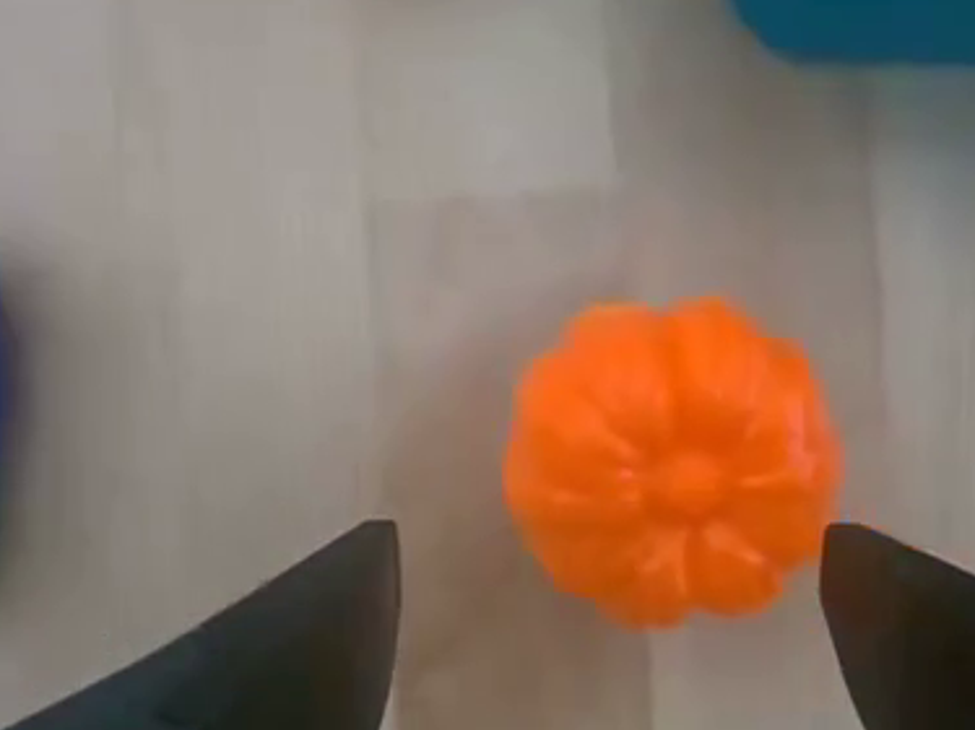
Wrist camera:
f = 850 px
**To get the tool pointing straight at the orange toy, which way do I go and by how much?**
Right 12 mm; up 10 mm.

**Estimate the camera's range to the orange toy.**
122 mm.

